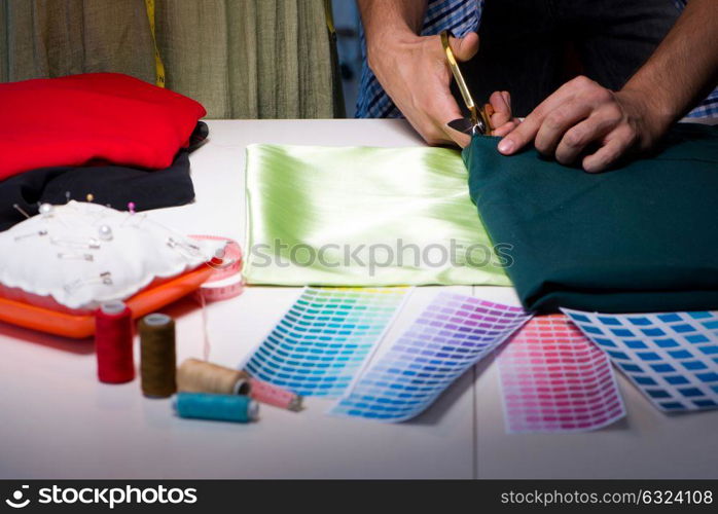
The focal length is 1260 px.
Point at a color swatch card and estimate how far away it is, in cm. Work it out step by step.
Position in the image: (430, 357)
Edges: (335, 414), (506, 305)
Size in pixels = √((506 - 335)² + (414 - 305)²) = 203 px
True size ≈ 16.2 cm
Distance = focal length · true size / size in pixels = 1260 · 16.2 / 203 = 100.6 cm
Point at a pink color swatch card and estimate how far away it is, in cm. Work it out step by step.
Position in the image: (557, 380)
Edges: (508, 342), (611, 423)
Size in pixels = √((611 - 508)² + (423 - 342)²) = 131 px
True size ≈ 10.1 cm
Distance = focal length · true size / size in pixels = 1260 · 10.1 / 131 = 97.1 cm
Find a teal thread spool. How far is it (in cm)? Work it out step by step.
Position in the image: (216, 407)
Edges: (174, 403), (258, 410)
Size in pixels = √((258 - 174)² + (410 - 403)²) = 84 px
True size ≈ 6.2 cm
Distance = focal length · true size / size in pixels = 1260 · 6.2 / 84 = 93.0 cm
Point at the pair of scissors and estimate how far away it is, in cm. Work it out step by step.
Position in the image: (474, 112)
Edges: (441, 32), (481, 135)
Size in pixels = √((481 - 441)² + (135 - 32)²) = 110 px
True size ≈ 12.8 cm
Distance = focal length · true size / size in pixels = 1260 · 12.8 / 110 = 146.6 cm
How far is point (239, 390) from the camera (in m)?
0.94
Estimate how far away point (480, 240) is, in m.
1.25
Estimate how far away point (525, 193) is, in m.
1.28
